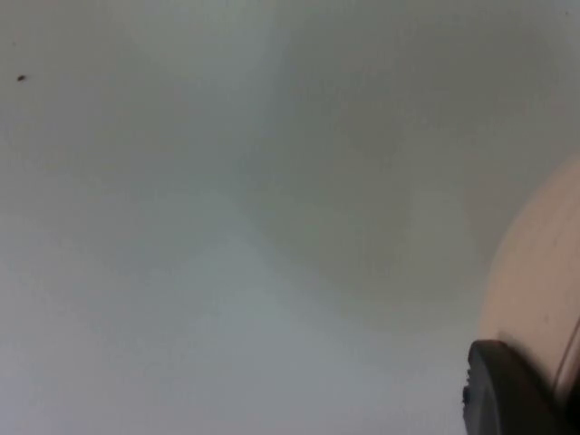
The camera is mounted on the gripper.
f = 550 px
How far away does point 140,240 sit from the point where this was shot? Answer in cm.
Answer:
approx. 19.9 cm
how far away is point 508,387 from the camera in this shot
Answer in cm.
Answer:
approx. 9.5 cm
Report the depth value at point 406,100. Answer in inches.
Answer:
approx. 8.3 in
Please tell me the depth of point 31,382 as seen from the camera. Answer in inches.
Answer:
approx. 7.9 in
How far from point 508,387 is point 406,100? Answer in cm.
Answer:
approx. 13.9 cm
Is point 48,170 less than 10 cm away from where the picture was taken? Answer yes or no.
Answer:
no
